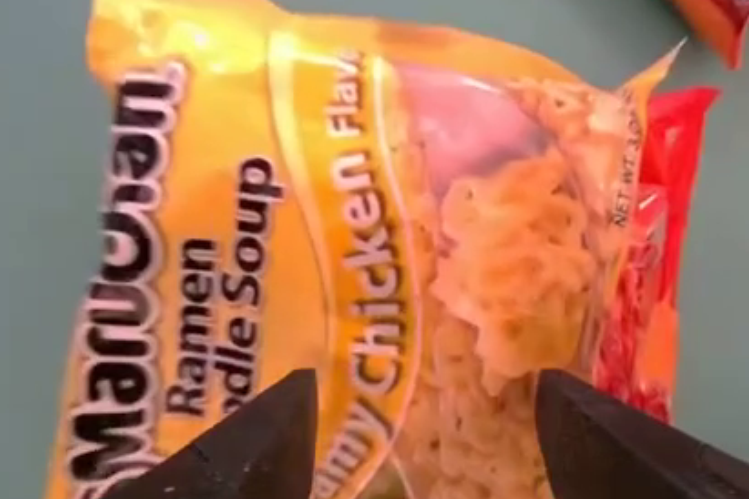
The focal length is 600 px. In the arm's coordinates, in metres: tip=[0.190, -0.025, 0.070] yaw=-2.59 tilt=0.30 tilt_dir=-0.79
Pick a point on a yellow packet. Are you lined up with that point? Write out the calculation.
Yellow packet: at (352, 286)
Going straight down, the gripper lands at: (447, 402)
Error right in the image: about -0.018 m
Error up in the image: about 0.022 m
Image right, in the arm's axes = (cos(yaw), sin(yaw)) = (cos(-2.59), sin(-2.59)) = (-0.852, -0.524)
Image up, in the arm's axes = (-sin(yaw), cos(yaw)) = (0.524, -0.852)
Move = error right * image right + error up * image up = -0.018 * (-0.852, -0.524) + 0.022 * (0.524, -0.852) = (0.027, -0.009) m
Goal = tip + move = (0.190, -0.025) + (0.027, -0.009) = (0.217, -0.034) m
Distance to move = sqrt(0.027^2 + (-0.009)^2) = 0.028 m
Lined up (within 0.02 m)? 0.028 >= 0.02, so no
